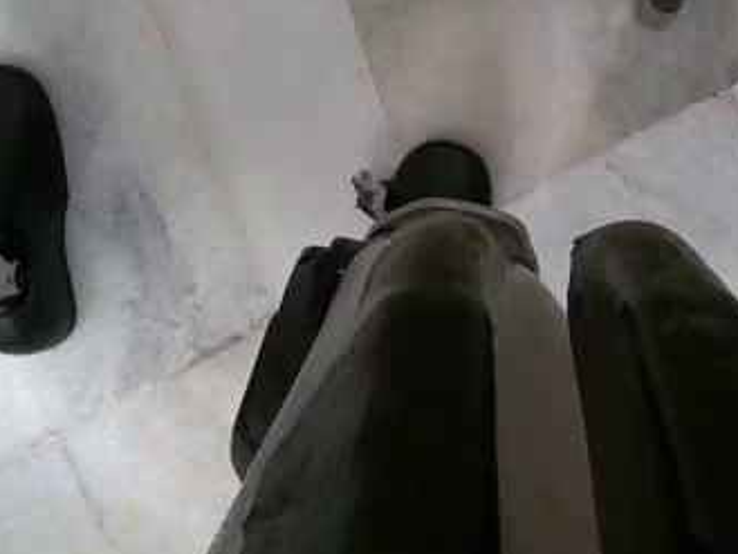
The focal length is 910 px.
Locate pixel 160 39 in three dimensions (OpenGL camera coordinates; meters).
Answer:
(-0.142, 0.163, -0.616)

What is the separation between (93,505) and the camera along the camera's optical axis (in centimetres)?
70.7

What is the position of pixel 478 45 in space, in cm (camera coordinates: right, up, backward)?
(7.4, 15.6, -58.9)

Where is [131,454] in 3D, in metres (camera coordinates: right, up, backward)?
(-0.173, -0.129, -0.693)

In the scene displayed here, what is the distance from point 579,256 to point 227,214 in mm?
563

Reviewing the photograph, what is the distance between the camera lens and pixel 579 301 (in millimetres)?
84

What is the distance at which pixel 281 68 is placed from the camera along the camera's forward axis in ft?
2.00

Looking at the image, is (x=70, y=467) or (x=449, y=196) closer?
(x=449, y=196)

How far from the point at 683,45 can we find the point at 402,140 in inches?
7.86

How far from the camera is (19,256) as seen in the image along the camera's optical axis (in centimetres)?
61.4

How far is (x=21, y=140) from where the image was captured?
24.23 inches

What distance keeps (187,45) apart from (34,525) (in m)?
0.38

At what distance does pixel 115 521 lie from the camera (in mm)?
708

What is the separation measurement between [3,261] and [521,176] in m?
0.34

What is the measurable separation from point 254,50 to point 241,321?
7.55 inches

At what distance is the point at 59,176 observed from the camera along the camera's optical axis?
641 mm

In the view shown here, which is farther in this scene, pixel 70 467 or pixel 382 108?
pixel 70 467

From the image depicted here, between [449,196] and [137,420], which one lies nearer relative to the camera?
[449,196]

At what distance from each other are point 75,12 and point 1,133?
0.10 m

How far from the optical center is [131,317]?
668mm

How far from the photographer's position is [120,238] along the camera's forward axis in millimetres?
655
